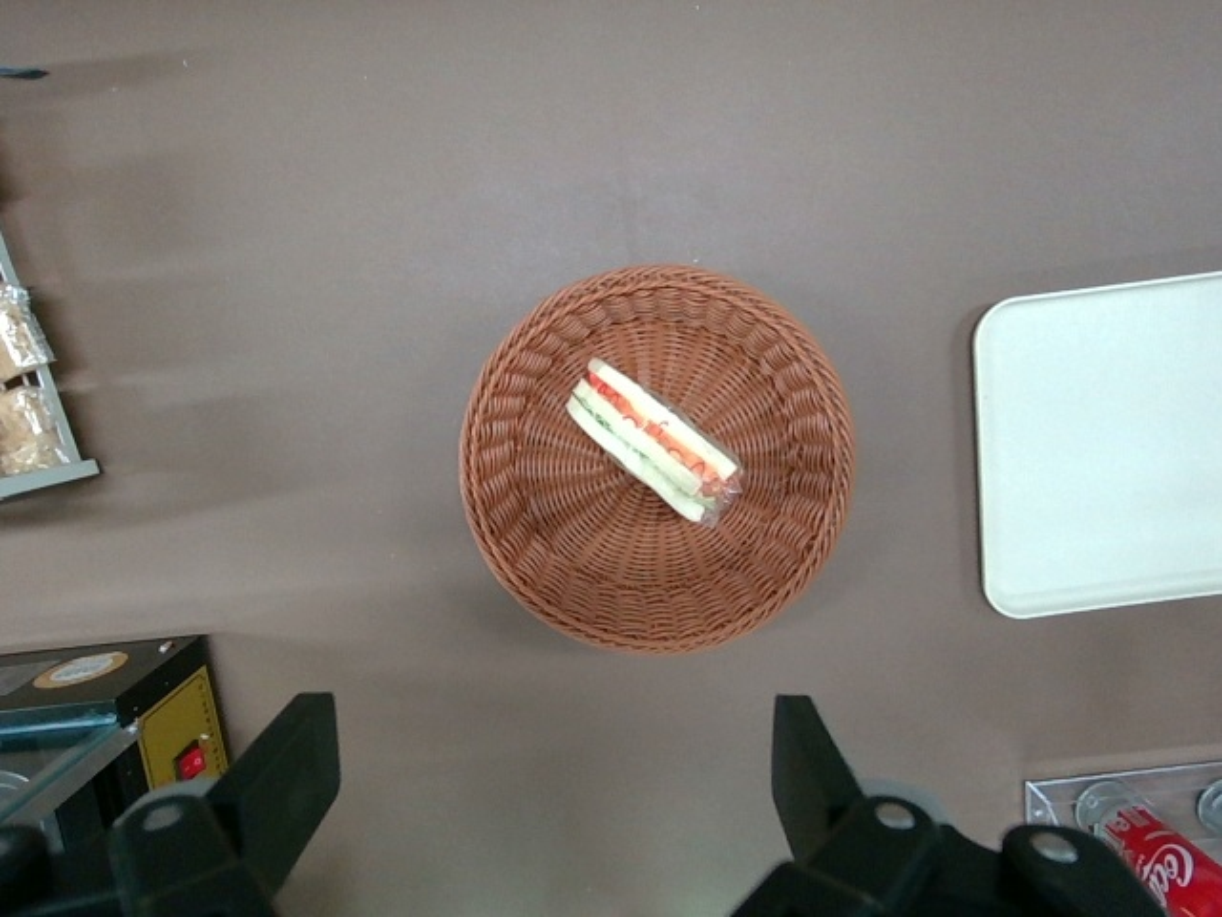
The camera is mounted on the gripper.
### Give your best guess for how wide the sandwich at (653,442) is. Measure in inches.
The sandwich at (653,442): about 2.0 in.

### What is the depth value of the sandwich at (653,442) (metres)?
The depth is 0.502 m.

